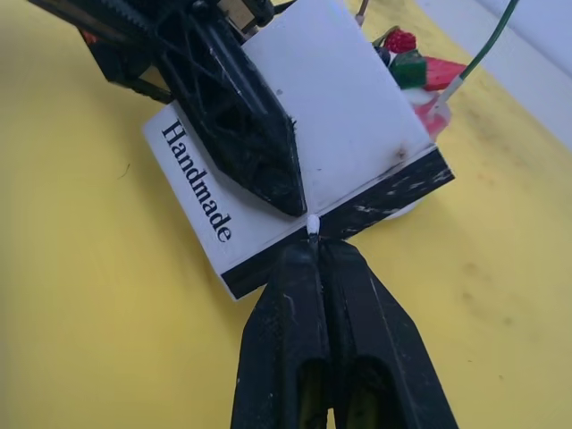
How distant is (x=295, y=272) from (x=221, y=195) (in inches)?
2.51

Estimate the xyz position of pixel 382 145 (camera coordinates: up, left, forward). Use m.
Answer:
(0.021, -0.031, 0.112)

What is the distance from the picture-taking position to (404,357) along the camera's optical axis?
0.061m

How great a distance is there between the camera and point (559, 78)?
55.7 centimetres

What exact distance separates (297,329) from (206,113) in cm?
8.4

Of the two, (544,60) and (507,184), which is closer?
(507,184)

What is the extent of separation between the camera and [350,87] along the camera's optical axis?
0.373 ft

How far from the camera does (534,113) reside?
1.479ft

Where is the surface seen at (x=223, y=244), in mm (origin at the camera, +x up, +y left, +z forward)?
(-13, 23, 130)

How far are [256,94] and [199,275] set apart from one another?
0.098 m

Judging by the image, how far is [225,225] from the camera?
13.0 cm

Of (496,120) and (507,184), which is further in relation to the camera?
(496,120)

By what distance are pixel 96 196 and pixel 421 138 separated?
0.523 feet

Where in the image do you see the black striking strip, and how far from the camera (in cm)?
(393, 191), 11.4 cm

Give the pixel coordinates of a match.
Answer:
(313, 224)

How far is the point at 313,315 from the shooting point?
0.065 meters

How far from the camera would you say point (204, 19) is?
117mm

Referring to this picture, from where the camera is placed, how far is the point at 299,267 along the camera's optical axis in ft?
0.251

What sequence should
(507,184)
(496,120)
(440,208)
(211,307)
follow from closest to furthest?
(211,307) → (440,208) → (507,184) → (496,120)
